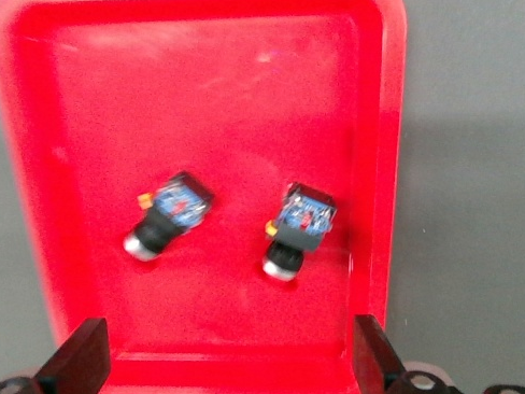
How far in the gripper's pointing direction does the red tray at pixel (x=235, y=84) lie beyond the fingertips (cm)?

14.9 centimetres

